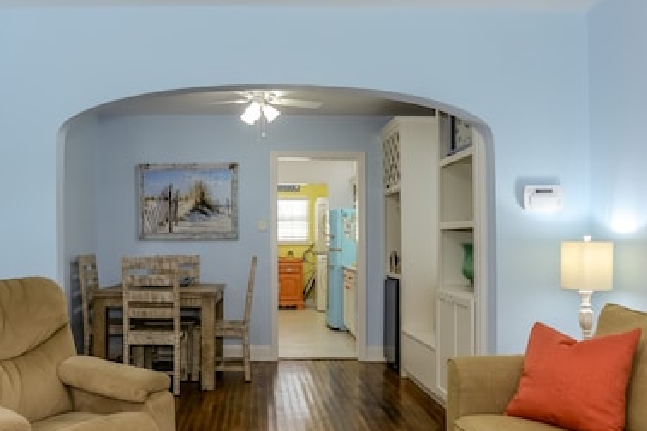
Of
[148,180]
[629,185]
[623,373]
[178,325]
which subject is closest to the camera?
[623,373]

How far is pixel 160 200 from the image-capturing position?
5.54 metres

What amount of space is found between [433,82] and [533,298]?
1378 millimetres

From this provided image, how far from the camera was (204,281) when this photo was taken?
18.3 ft

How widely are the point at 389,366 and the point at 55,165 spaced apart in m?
3.54

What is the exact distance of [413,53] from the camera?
137 inches

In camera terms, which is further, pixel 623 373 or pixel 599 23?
pixel 599 23

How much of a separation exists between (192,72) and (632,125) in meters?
2.38

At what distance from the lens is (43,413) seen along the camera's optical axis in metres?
2.45

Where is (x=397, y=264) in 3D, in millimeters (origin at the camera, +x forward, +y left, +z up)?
(5345, -667, -452)

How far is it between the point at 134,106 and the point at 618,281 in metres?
4.05

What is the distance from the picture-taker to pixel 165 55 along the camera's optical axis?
3321mm

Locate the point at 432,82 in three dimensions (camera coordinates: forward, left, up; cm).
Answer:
(348, -62, 77)

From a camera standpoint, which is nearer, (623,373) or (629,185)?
(623,373)

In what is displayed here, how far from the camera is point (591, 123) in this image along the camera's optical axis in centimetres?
354

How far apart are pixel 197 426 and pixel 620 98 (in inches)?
123

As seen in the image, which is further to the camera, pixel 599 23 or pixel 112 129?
pixel 112 129

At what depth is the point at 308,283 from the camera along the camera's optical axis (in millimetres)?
10854

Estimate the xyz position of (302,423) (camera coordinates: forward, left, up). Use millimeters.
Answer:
(3723, 146, -1364)

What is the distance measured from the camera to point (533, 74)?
3550 mm

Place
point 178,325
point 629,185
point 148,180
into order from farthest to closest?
point 148,180
point 178,325
point 629,185

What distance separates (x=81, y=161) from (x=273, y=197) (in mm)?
1807

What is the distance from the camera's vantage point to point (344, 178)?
929 cm
